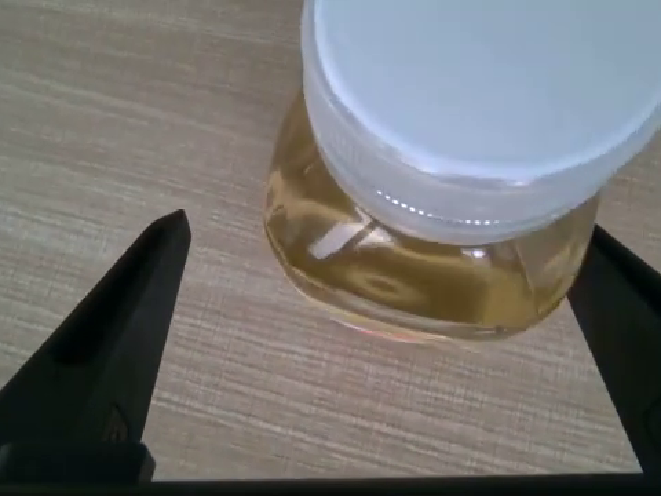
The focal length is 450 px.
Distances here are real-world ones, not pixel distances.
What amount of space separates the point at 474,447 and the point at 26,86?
31.2 centimetres

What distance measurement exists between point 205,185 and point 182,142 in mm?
29

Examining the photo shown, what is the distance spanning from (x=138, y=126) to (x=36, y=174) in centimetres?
6.2

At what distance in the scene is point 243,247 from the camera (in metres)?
0.232

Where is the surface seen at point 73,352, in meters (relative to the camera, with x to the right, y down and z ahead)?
(-0.044, 0.018, 0.076)

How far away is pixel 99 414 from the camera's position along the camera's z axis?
0.071 m

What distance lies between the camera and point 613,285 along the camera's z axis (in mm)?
94

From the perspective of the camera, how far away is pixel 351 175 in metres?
0.071

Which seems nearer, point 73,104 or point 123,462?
point 123,462

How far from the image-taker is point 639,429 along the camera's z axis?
8.6 centimetres

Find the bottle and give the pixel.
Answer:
(438,262)

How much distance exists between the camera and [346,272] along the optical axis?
0.300ft

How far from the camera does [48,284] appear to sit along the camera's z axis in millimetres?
231

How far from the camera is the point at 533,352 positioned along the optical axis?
0.218 meters

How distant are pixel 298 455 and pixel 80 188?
0.593 feet

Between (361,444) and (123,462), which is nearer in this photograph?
(123,462)

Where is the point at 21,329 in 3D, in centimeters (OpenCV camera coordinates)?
(-15.8, 4.2, 22.6)

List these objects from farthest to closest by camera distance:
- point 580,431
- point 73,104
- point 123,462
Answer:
1. point 73,104
2. point 580,431
3. point 123,462
